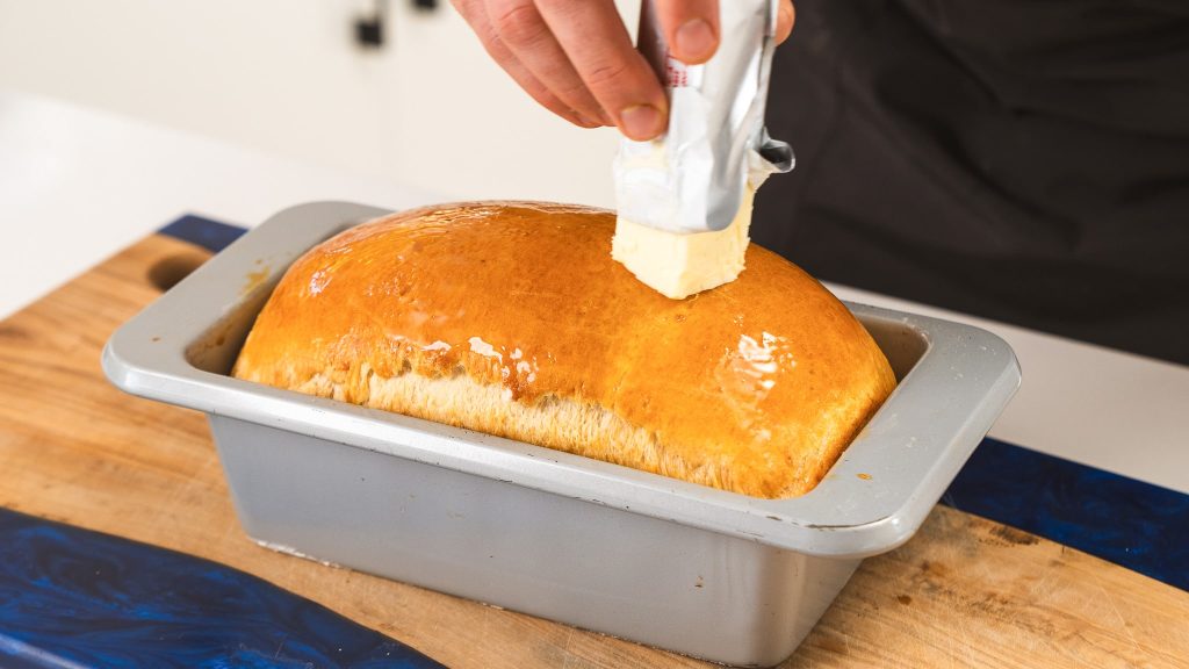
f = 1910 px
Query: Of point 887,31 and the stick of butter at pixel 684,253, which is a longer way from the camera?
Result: The more distant is point 887,31.
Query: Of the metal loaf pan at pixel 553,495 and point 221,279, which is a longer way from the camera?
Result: The more distant is point 221,279.
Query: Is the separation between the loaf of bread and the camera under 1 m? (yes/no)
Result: Yes.
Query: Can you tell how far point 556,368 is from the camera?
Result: That's 0.608 m.
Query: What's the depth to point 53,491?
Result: Around 0.687 m.
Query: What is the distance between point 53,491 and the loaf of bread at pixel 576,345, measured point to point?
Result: I'd say 0.210 m.
